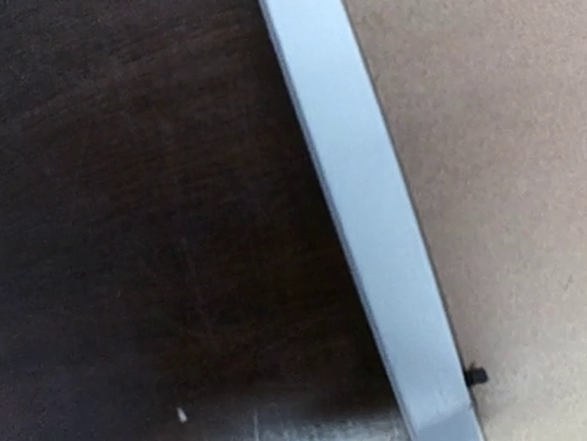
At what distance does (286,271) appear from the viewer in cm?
11.4

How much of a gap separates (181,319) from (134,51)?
0.07m

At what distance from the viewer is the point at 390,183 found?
103 mm

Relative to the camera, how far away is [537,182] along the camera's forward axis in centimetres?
10.8

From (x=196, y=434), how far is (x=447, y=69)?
110mm

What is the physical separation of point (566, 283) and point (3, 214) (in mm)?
145

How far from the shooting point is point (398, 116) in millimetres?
107

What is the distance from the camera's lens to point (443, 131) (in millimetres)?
107

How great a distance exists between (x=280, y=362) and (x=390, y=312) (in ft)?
0.10

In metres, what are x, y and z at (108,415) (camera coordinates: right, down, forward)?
(-0.050, 0.050, 0.114)

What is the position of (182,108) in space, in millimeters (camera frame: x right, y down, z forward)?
(-26, -26, 110)

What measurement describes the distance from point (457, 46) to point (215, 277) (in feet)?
0.26

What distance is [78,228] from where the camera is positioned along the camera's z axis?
0.11 metres

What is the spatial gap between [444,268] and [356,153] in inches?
1.34

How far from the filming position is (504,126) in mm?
107

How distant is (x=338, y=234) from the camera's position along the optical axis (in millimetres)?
113

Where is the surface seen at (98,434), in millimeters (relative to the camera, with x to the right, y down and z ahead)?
(-54, 56, 115)

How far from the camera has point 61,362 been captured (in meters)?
0.11
